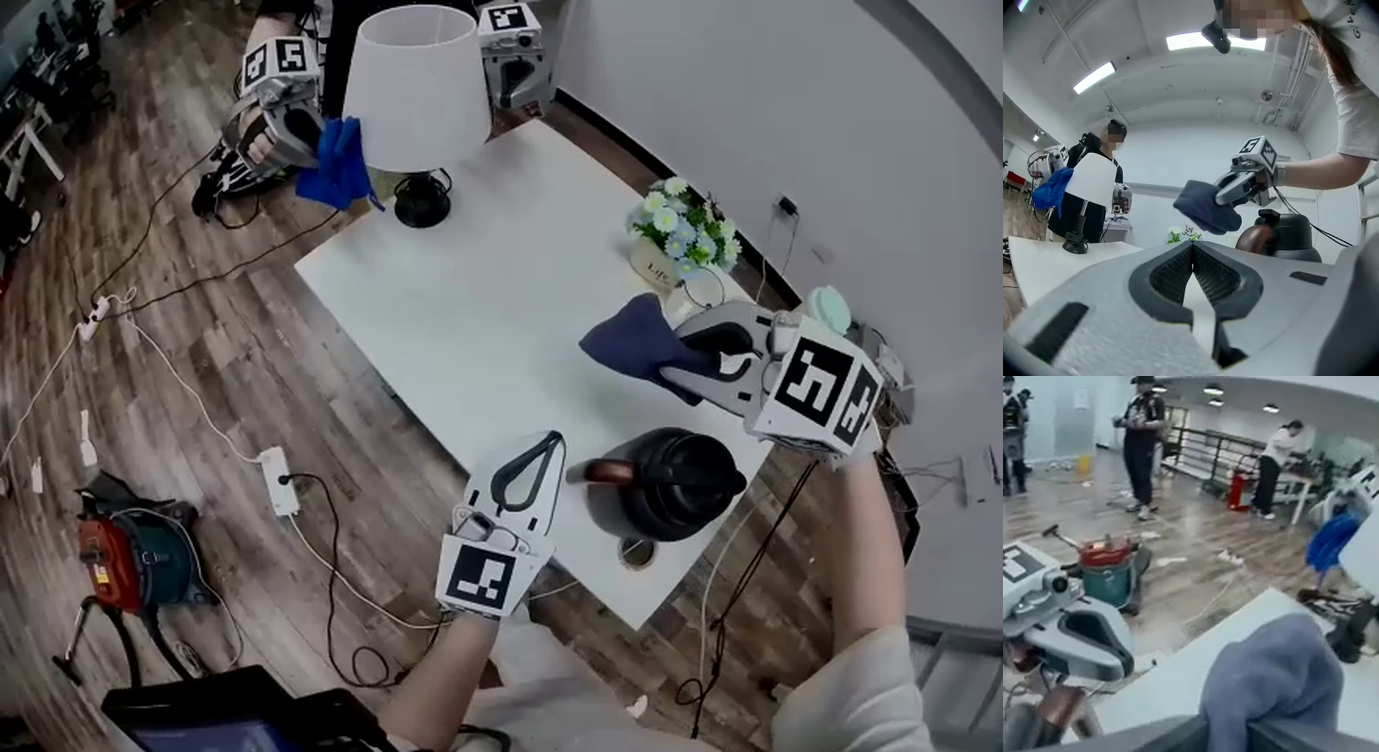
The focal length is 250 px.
(1) how far is the point at <1286, 700> from the point at <1123, 633> in real life
Solution: 17.9 cm
(2) How much distance separates the camera from the point at <1375, 679>?
Solution: 41.6 cm
(3) Tell me how far into the scene the point at <1286, 700> sits, measured from the camera.
Solution: 8.9 cm
(4) Depth reading at the point at <1123, 633>?
Solution: 23.4 cm
(5) From this vantage point, how far off is the point at <1184, 688>?
Solution: 38.2 cm
